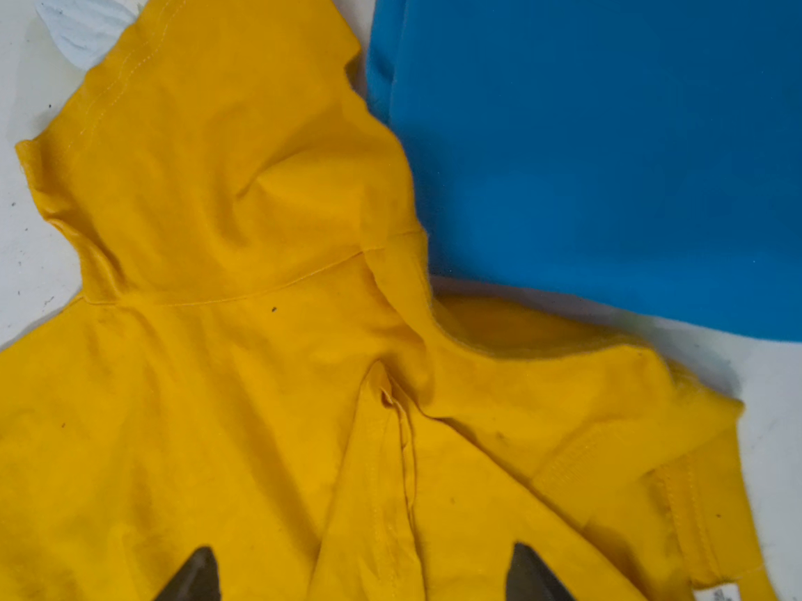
[request] What is the two-direction offset between the gripper axis and the white label @ (720, 599)? Tell me briefly.
[reply] Just 5.7 in to the right and 3.7 in down.
[request] From the fingertips, how far forward (along the gripper axis) is the white label @ (720, 599)? Tell me briefly.
[reply] Approx. 2.1 in.
